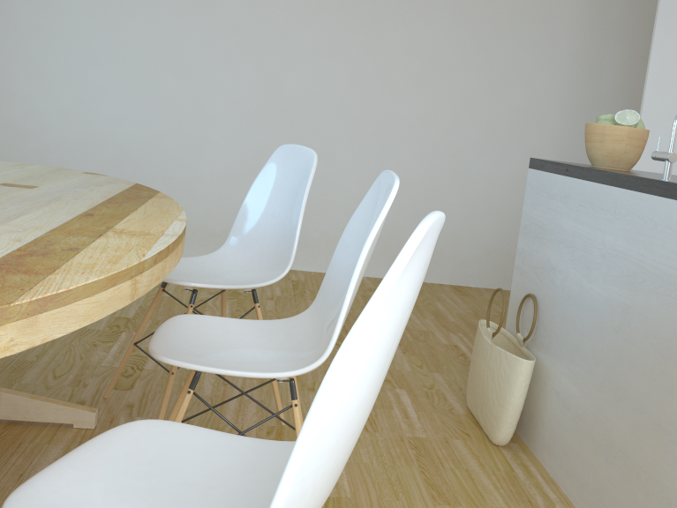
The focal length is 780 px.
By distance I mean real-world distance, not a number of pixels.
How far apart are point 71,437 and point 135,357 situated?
0.76 metres

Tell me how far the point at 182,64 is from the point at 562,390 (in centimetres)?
335

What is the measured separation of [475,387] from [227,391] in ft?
2.89

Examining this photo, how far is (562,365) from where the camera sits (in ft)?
7.86

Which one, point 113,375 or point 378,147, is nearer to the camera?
point 113,375

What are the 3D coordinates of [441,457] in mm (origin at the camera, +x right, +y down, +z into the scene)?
(323, 634, 2463)

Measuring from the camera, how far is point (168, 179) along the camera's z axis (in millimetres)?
4946

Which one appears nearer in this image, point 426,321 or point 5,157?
point 426,321

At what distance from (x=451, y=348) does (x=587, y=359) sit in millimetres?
1487

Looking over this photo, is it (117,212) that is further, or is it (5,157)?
(5,157)

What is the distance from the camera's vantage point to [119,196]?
2.11m

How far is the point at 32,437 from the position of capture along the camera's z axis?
7.53 ft

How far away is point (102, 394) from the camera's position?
105 inches

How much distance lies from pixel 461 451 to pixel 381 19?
317 cm

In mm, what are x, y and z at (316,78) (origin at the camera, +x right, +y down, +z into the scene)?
(-140, -1116, 4912)

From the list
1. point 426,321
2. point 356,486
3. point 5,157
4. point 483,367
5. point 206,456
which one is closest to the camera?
point 206,456

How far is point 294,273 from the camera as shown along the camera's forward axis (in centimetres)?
500

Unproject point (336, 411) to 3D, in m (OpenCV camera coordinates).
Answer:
(0.00, 0.17, 0.88)

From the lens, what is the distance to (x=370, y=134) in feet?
16.4

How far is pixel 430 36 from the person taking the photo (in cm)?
493

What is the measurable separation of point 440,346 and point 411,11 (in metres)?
2.30

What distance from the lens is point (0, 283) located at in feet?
3.53

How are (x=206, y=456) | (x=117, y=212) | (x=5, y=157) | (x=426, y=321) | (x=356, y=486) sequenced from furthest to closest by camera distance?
(x=5, y=157), (x=426, y=321), (x=356, y=486), (x=117, y=212), (x=206, y=456)
